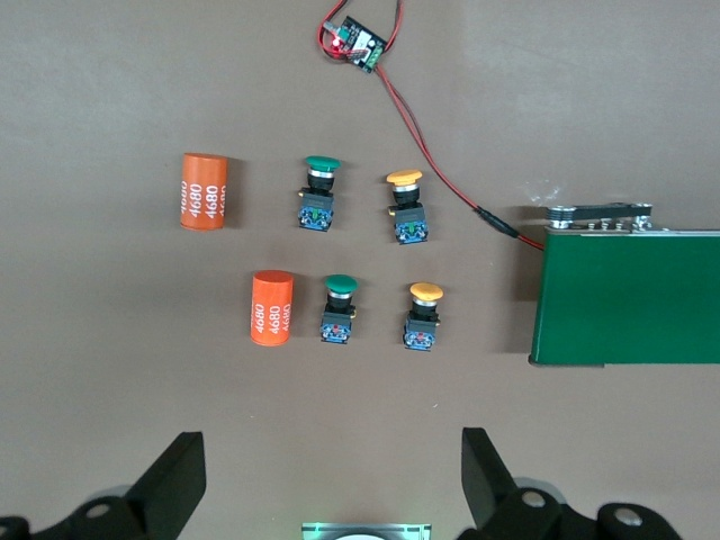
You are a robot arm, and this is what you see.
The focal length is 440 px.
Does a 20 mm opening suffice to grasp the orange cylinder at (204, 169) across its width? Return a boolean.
False
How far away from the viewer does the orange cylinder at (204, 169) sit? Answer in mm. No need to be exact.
Around 456 mm
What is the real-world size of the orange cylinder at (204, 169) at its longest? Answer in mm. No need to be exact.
Around 80 mm
